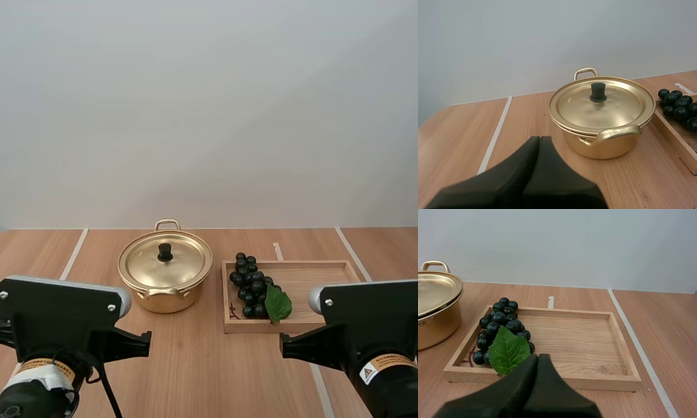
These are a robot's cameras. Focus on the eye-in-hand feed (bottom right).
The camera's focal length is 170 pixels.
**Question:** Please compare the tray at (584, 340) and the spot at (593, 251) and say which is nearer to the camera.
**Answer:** The tray at (584, 340)

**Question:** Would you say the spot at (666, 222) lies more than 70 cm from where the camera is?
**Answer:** No

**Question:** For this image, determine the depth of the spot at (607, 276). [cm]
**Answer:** Roughly 46.9 cm

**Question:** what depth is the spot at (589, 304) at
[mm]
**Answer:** Roughly 416 mm

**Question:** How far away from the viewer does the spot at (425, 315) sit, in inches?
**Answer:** Roughly 9.3 in

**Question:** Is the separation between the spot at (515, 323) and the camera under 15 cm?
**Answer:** No

